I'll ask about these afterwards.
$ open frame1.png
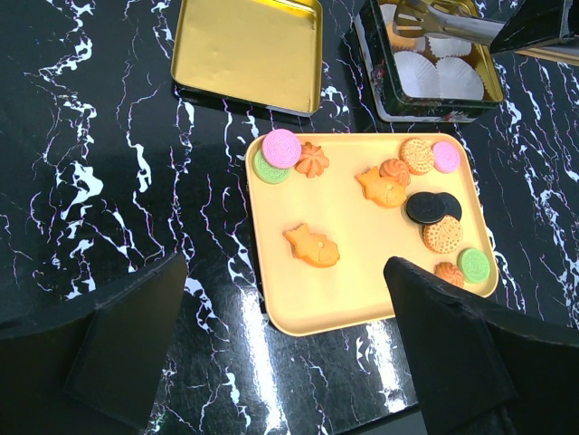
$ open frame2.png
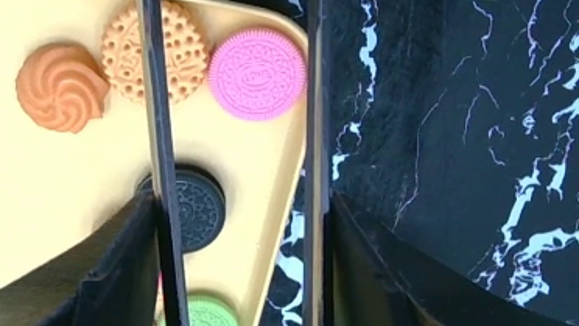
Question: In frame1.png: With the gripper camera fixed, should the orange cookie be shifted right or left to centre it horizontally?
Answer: Left

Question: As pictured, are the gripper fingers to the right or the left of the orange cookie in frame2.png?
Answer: Right

